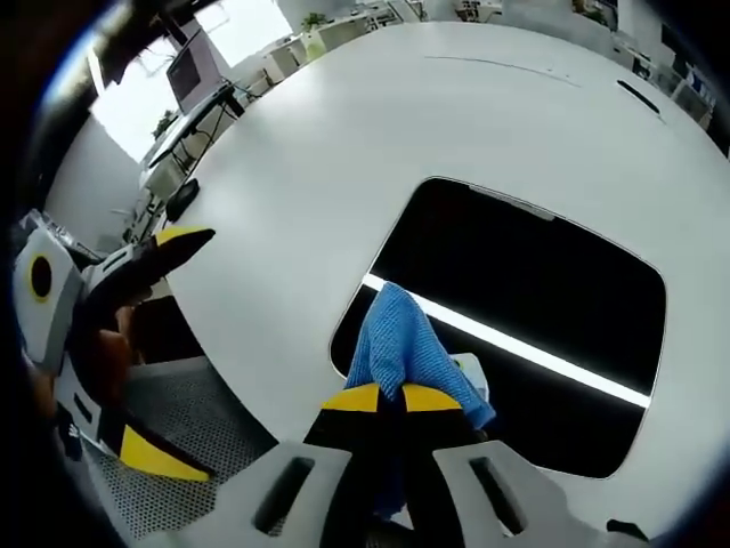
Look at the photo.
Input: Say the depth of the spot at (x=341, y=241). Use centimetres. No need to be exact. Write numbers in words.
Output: eighteen centimetres
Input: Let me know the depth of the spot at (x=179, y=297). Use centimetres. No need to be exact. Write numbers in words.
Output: twenty-four centimetres
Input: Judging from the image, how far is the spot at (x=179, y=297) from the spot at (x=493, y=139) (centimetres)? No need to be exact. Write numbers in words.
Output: forty-one centimetres
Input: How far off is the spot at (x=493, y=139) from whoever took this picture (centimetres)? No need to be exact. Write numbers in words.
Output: eighteen centimetres
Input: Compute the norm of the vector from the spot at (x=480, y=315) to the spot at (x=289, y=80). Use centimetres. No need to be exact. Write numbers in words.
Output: seventy-nine centimetres
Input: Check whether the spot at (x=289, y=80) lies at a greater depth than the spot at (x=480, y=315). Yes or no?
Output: yes
